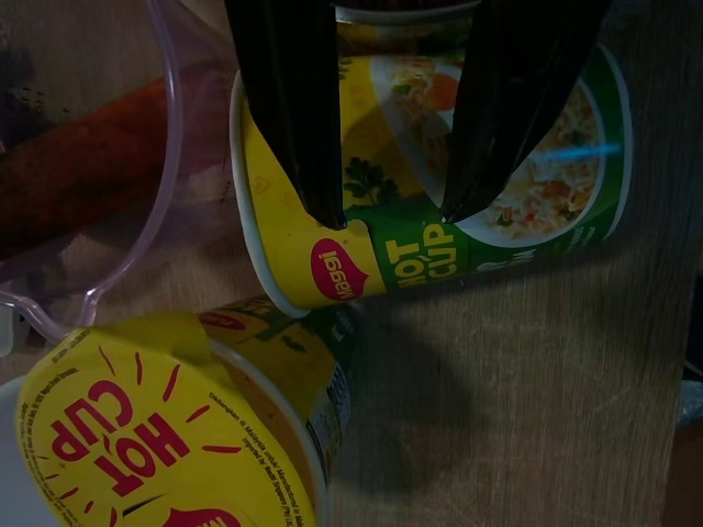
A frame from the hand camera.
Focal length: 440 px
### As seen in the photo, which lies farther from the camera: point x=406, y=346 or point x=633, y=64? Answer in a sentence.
For point x=406, y=346 versus point x=633, y=64, the deeper object is point x=406, y=346.

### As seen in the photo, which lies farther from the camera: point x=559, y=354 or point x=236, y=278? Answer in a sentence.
For point x=559, y=354 versus point x=236, y=278, the deeper object is point x=236, y=278.

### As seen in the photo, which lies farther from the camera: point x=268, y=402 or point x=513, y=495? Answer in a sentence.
For point x=268, y=402 versus point x=513, y=495, the deeper object is point x=513, y=495.

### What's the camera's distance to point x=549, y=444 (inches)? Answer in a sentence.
Measured from the camera, point x=549, y=444 is 7.9 in away.

